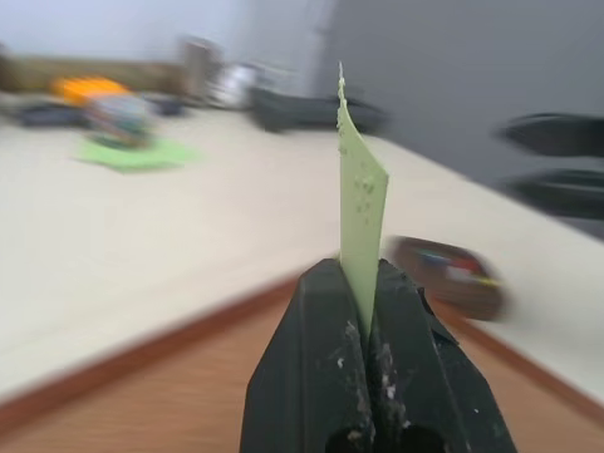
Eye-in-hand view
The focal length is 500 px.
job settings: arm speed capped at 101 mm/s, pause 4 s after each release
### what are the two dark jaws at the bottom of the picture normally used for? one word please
gripping

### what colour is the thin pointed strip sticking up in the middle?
it's light green.

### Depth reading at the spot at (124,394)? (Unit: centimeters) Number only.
22.1

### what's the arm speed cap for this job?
101 mm/s

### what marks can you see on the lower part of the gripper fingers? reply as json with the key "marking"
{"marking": "pale specks and scuffs"}

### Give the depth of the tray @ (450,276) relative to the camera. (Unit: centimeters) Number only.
38.5

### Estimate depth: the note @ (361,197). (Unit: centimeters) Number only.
7.8

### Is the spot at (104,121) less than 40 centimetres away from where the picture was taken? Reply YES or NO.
NO

